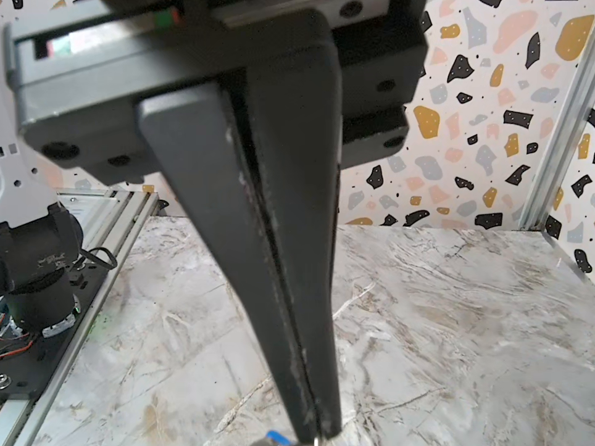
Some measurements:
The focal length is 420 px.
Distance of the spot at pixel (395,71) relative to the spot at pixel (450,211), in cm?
I get 75.2 cm.
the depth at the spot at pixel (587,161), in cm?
Estimated at 69.2 cm.
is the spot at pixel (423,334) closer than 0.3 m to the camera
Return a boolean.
False
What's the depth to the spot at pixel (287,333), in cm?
9.2 cm, roughly.
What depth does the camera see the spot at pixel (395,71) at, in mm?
About 115 mm from the camera.
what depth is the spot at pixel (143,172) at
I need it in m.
0.139 m.
